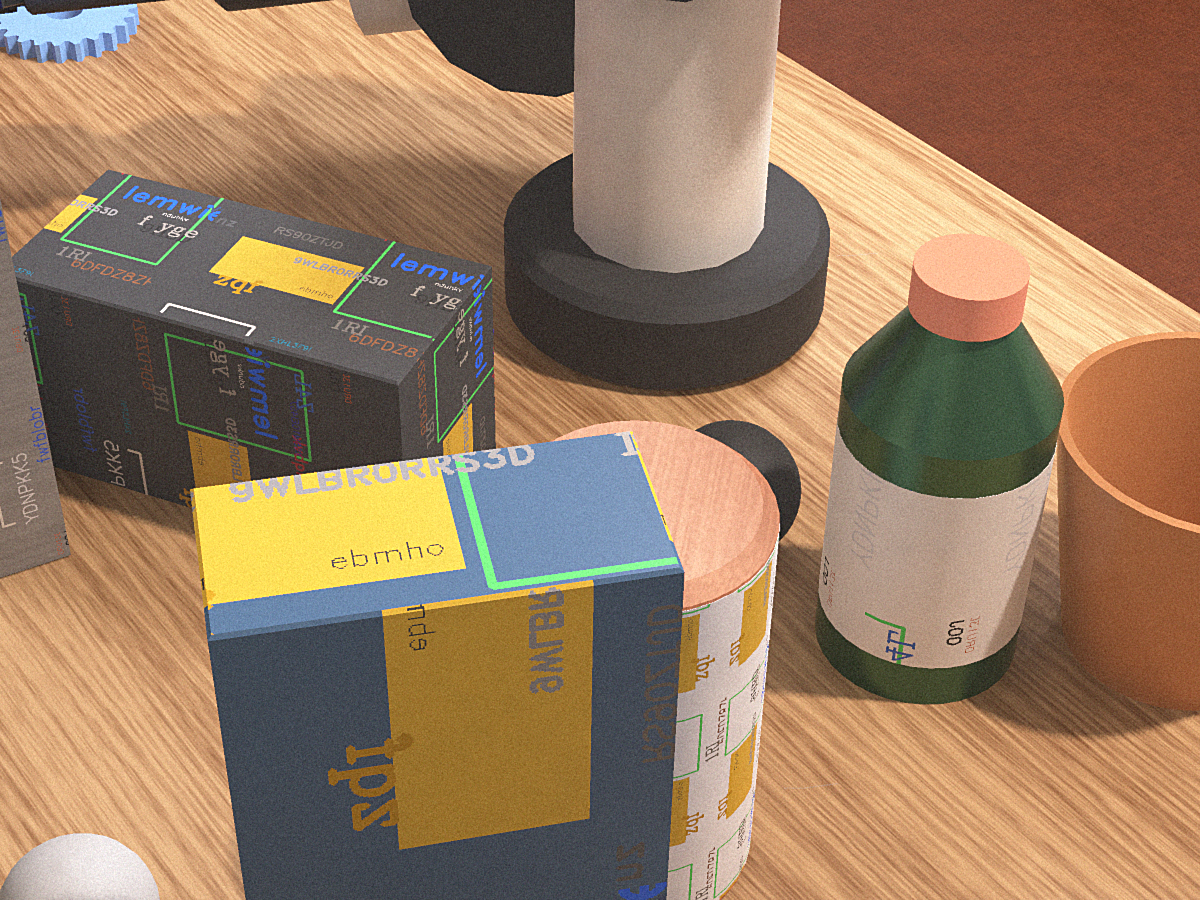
In this picture, how far from the camera is the bottle at x=939, y=481?
A. 13.7 cm B. 27.6 cm C. 111.1 cm D. 55.3 cm
Answer: D. 55.3 cm
In this picture, how far from the camera is the box at x=246, y=342?
A. 105.6 cm B. 20.5 cm C. 61.1 cm D. 35.4 cm
Answer: C. 61.1 cm
In this picture, how far from the camera is the gear at x=67, y=32?
A. 171.3 cm B. 45.4 cm C. 88.2 cm
Answer: C. 88.2 cm
In this picture, how far from the camera is the spot at pixel x=818, y=611?
A. 31.9 cm B. 62.2 cm C. 121.5 cm D. 237.2 cm
Answer: B. 62.2 cm
In this picture, how far from the camera is the spot at pixel x=220, y=382?
A. 13.6 cm B. 29.2 cm C. 62.5 cm
Answer: C. 62.5 cm
In this picture, how far from the camera is the spot at pixel x=1107, y=609?
A. 27.4 cm B. 127.5 cm C. 59.1 cm
Answer: C. 59.1 cm
what is distance between the box at x=246, y=342 and the spot at pixel x=818, y=611
A. 5.4 cm B. 10.0 cm C. 18.4 cm
Answer: C. 18.4 cm
